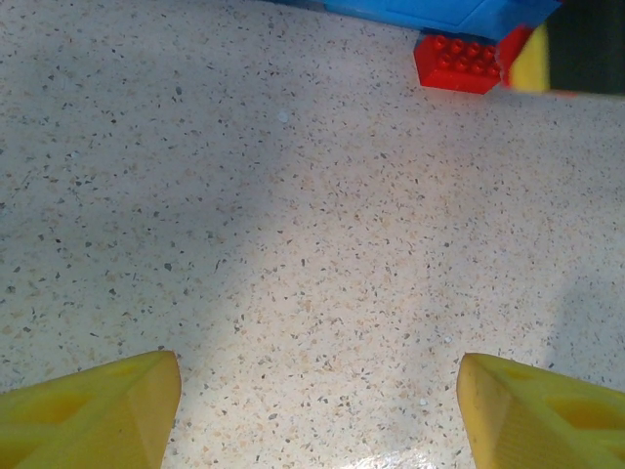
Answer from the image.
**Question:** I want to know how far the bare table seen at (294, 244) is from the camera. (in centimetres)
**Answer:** 22.1 centimetres

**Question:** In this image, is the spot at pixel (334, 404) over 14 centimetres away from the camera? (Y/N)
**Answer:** Y

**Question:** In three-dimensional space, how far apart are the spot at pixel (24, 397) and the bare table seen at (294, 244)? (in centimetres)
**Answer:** 16.0 centimetres

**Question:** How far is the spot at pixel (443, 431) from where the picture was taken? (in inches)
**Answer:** 8.6 inches

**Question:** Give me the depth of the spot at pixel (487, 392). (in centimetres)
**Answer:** 7.8 centimetres

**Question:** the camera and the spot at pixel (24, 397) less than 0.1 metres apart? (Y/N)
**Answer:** Y

